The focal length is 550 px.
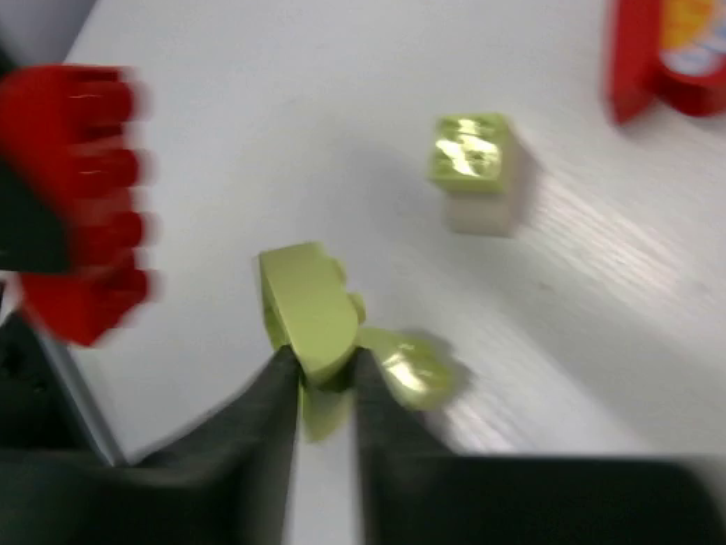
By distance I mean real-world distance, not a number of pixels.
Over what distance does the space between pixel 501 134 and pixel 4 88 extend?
19.3 centimetres

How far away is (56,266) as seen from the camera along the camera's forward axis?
116 millimetres

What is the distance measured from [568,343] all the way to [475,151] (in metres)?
0.096

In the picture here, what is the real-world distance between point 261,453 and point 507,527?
0.180 ft

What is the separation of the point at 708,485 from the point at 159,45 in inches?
19.85

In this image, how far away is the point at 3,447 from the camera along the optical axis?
1.280 ft

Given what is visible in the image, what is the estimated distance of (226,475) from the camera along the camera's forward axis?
6.4cm

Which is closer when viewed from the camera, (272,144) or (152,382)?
(272,144)

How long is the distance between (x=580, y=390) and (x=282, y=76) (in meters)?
0.271

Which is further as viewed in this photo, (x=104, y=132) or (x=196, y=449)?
(x=104, y=132)

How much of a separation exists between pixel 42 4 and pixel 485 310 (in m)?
0.536

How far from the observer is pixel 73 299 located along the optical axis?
0.124 meters

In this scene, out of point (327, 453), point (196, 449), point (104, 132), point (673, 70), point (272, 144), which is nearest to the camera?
point (196, 449)

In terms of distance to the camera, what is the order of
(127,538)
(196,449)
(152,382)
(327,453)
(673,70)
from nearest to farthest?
(127,538) → (196,449) → (673,70) → (327,453) → (152,382)

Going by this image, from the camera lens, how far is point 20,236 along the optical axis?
11.2cm

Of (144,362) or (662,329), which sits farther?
(144,362)

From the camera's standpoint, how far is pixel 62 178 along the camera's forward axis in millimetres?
113

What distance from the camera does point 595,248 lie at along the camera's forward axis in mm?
250

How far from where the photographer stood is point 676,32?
220mm

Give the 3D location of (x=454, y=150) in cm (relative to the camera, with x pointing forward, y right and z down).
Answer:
(25.1, 4.1, -5.5)

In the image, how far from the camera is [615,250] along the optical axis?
0.246 metres

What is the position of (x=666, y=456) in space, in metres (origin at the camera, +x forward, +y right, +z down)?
(0.222, 0.123, 0.075)

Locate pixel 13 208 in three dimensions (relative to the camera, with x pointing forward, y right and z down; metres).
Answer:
(0.111, -0.073, -0.013)
